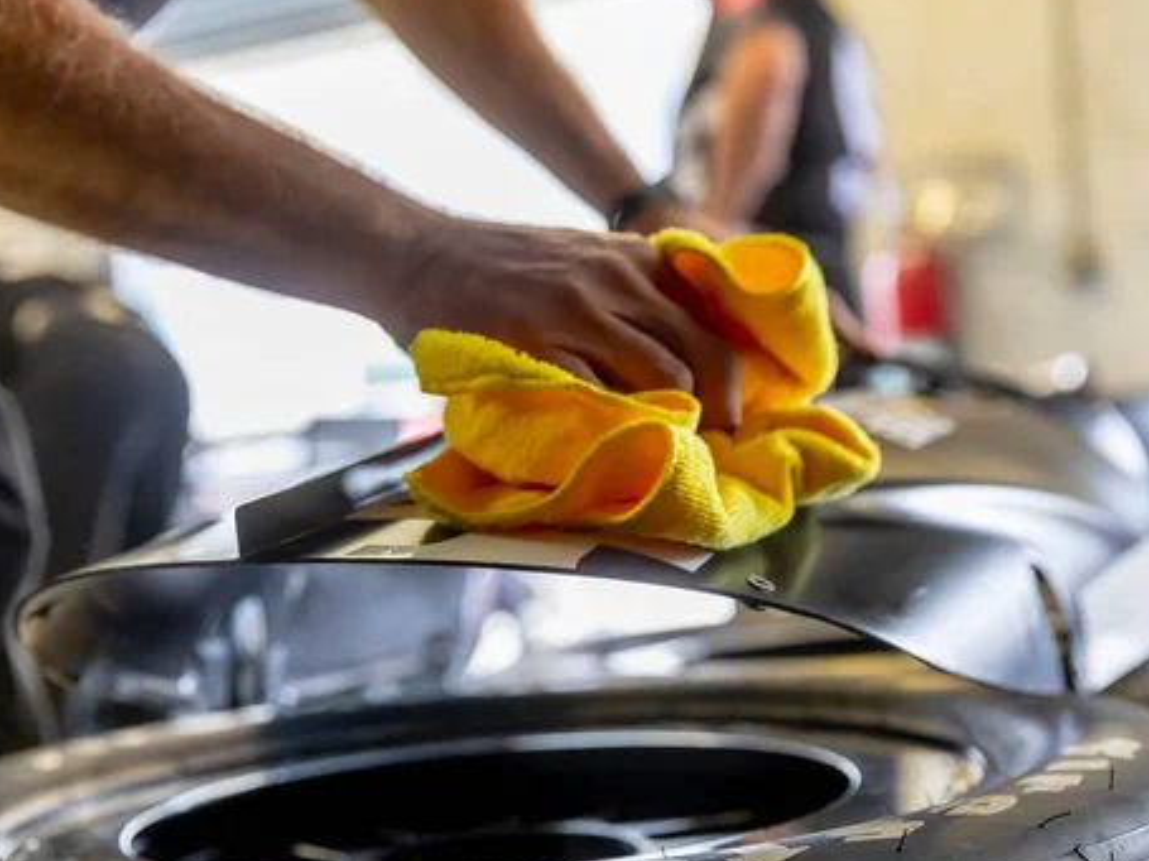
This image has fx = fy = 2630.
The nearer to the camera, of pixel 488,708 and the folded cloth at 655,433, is the folded cloth at 655,433.
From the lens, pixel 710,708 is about 174.7 cm away.
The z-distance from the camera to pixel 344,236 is 130.6 cm.
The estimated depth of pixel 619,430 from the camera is 125.9 cm.
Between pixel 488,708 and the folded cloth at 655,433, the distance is 55.0 cm.
